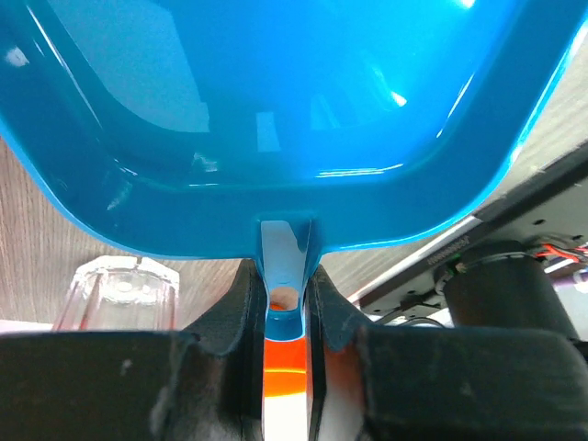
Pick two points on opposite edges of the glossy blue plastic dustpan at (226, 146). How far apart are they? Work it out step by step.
True span ≈ 12.1 cm
Edge pixels: (10, 146), (518, 146)
Span in the image = 518 - 10 = 508 px
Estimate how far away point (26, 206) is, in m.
0.174
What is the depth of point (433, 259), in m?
0.246
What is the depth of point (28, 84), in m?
0.079
